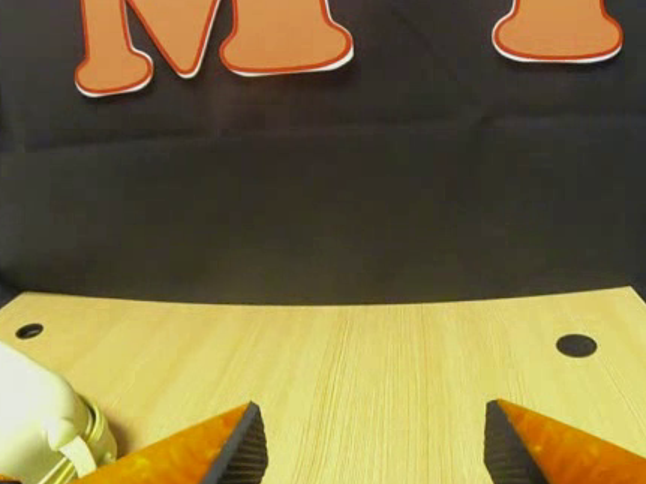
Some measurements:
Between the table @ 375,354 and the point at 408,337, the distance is 52 mm.
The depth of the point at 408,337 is 592 mm.
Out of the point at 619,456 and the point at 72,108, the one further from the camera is the point at 72,108.
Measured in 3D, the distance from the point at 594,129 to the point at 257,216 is 434 mm.
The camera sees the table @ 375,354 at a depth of 570 mm.
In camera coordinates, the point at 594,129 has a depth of 482 mm.
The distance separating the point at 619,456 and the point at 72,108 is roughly 660 mm.
